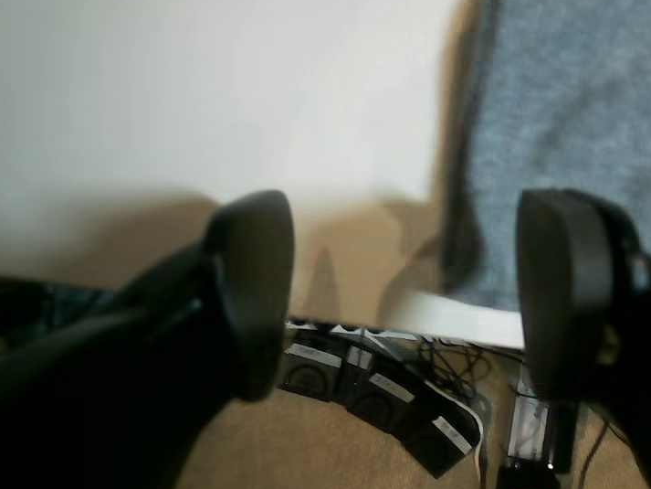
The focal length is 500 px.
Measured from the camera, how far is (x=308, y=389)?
871 mm

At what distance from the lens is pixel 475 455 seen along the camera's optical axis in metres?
0.874

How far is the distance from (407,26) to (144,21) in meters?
0.075

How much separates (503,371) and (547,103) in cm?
79.7

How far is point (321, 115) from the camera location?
146mm

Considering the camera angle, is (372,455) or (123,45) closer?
(123,45)

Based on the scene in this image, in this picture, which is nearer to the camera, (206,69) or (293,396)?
(206,69)

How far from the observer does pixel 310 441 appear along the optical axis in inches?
36.99

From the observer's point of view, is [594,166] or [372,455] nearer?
[594,166]

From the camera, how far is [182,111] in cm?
15.2

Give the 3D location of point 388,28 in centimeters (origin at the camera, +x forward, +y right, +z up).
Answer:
(14.2, 1.9, 6.2)

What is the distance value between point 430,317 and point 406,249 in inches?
0.89

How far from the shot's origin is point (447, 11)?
0.459 ft

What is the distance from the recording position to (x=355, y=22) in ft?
0.471

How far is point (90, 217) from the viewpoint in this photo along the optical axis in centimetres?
15.8

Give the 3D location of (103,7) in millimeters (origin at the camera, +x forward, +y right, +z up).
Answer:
(155, -62, 67)

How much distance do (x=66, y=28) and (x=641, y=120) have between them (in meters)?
0.173

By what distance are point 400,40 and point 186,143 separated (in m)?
0.068

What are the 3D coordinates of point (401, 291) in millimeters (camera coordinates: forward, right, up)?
(150, 24, -14)

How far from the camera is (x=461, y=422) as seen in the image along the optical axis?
82.5 centimetres

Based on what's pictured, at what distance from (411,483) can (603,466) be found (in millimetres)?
380
